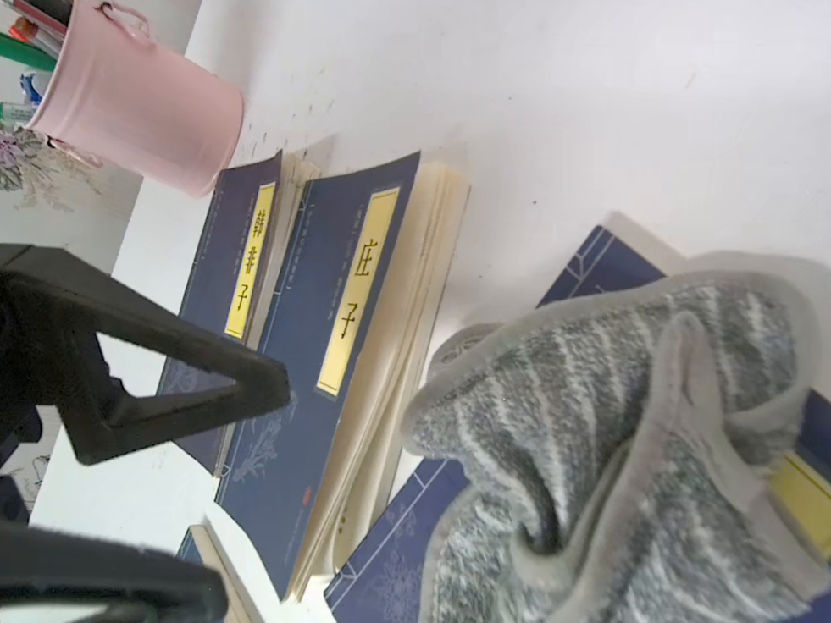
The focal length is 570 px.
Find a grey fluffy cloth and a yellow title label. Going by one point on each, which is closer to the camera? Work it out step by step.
Grey fluffy cloth: pixel (615, 416), depth ≈ 15.8 cm
Yellow title label: pixel (383, 204), depth ≈ 26.6 cm
Comparison: 15.8 < 26.6
Answer: grey fluffy cloth
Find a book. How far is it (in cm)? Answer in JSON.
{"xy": [304, 479], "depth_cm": 25.6}
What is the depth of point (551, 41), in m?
0.249
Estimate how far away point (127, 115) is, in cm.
39.3
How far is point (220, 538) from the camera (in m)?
0.335
